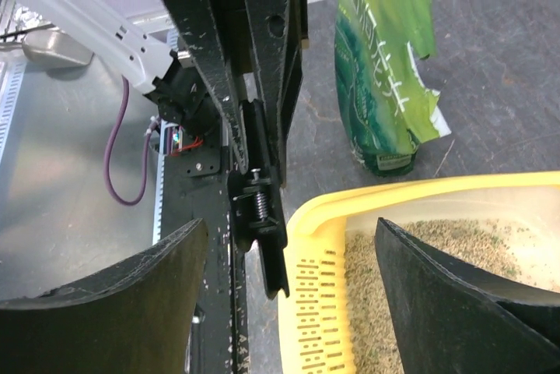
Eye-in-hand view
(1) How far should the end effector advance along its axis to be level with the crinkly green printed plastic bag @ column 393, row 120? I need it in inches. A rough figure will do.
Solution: About 8 in.
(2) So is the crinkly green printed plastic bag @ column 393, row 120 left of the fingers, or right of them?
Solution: Right.
